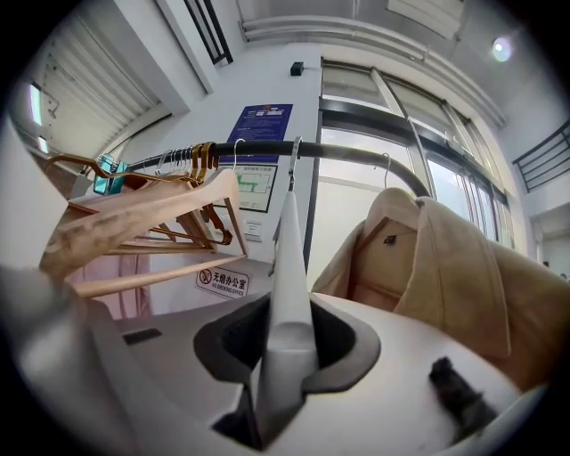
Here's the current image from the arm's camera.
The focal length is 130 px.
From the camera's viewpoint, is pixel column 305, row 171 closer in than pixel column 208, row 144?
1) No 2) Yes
1
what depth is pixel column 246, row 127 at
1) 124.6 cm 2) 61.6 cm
2
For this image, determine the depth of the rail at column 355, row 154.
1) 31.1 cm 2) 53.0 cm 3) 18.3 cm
3
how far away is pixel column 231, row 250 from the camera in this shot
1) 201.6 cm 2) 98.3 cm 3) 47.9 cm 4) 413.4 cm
3
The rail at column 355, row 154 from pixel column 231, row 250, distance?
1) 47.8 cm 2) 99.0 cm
1
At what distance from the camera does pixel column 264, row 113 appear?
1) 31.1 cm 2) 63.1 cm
2
